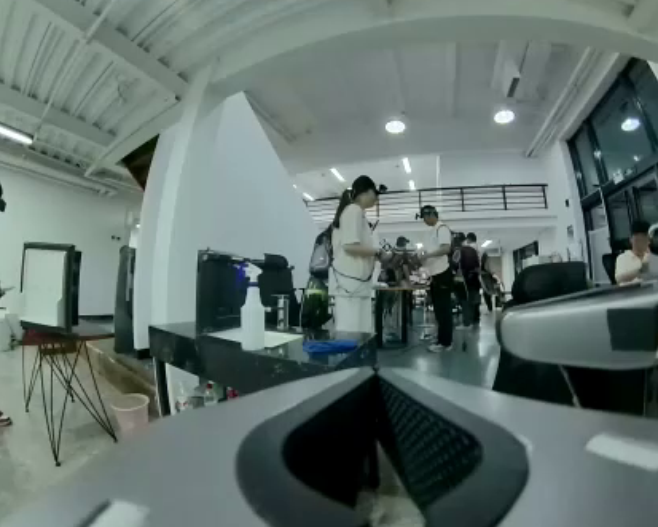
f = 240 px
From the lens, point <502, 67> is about 3.19 m away.
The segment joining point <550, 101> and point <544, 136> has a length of 0.98 m.
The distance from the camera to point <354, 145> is 6.84 m.
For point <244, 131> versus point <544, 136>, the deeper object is point <544, 136>.
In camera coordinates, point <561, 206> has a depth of 4.35 m.
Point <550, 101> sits 3.55 m from the camera.
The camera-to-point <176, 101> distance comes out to 1.81 m.
